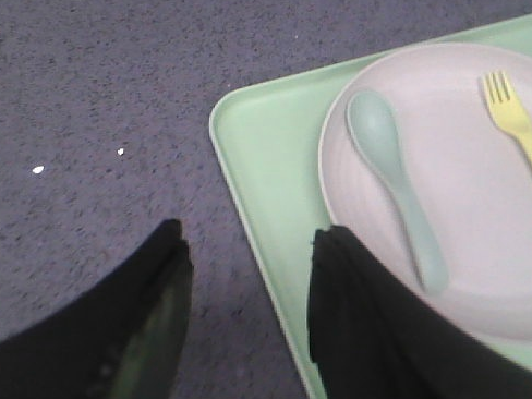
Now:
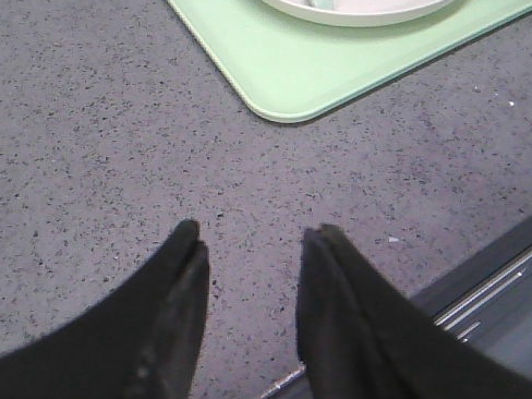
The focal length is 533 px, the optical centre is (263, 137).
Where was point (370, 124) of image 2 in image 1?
out of view
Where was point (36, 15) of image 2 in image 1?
[82, 202]
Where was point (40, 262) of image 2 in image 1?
out of view
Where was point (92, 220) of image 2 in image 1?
out of view
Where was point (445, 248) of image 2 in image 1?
out of view
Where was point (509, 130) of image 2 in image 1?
out of view
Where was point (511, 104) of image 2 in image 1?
out of view
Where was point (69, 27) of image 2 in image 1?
[117, 232]
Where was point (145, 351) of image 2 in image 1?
on the gripper
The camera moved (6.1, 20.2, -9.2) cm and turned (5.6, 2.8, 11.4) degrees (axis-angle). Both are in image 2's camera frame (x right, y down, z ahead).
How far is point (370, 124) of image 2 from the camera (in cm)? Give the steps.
Match in image 1: out of view, so can't triangulate
Depth ~ 35.7 cm
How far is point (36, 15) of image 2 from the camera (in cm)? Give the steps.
Match in image 1: (82, 202)
Lens distortion: small
Corrected for the turn = (82, 202) rotated by (-5.6, -2.8, -11.4) degrees = (71, 296)
Shift in y = 296 - 15 = 281 px
Pixels from centre = 296 - 137 = 159 px
Depth = (focal length * move down - pixels from centre * move ahead) / shift = (533 * 20.2 - 159 * (-9.2)) / 281 = (10766.6 - (-1462.8)) / 281 = 12229.4 / 281 = 43.5 cm
